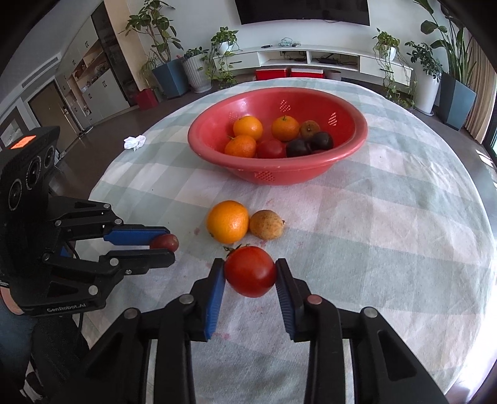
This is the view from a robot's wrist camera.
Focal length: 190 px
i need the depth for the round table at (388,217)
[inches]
5.9
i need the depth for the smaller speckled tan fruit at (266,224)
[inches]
5.9
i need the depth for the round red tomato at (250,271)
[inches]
4.1
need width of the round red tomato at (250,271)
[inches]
1.2
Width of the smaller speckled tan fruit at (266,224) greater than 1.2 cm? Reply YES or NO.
YES
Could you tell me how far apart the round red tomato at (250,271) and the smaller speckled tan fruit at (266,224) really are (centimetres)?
5.4
